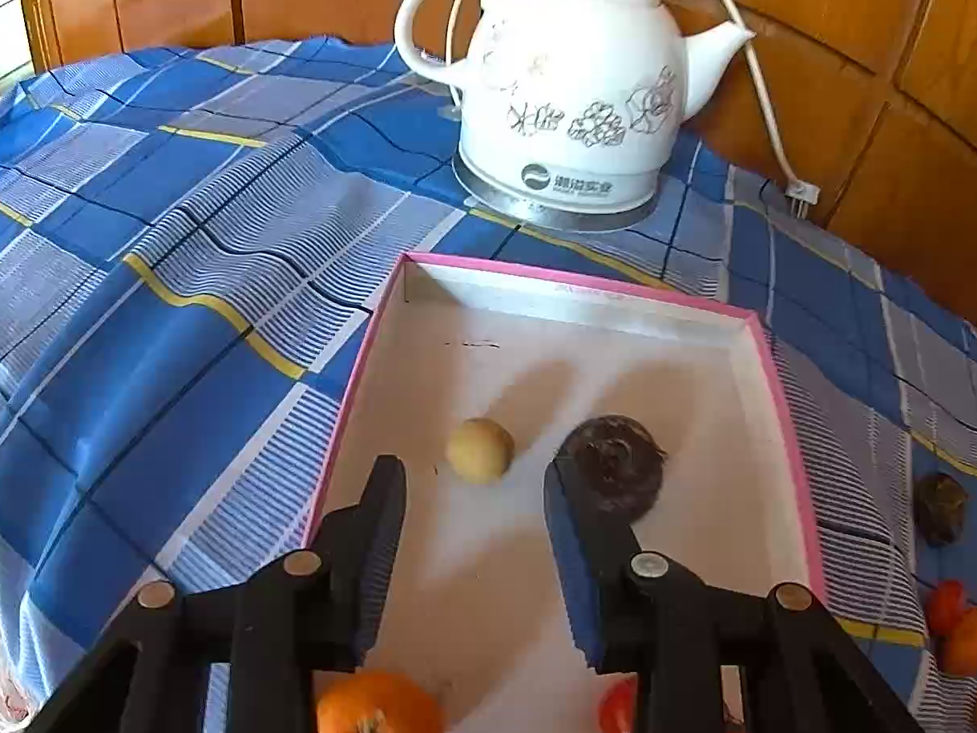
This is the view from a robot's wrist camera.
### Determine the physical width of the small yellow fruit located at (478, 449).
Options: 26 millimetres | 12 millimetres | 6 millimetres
26 millimetres

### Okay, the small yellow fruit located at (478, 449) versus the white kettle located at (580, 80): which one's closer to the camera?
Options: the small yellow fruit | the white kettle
the small yellow fruit

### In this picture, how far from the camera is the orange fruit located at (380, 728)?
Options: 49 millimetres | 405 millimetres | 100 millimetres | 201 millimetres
100 millimetres

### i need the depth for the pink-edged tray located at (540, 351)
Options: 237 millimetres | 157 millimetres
237 millimetres

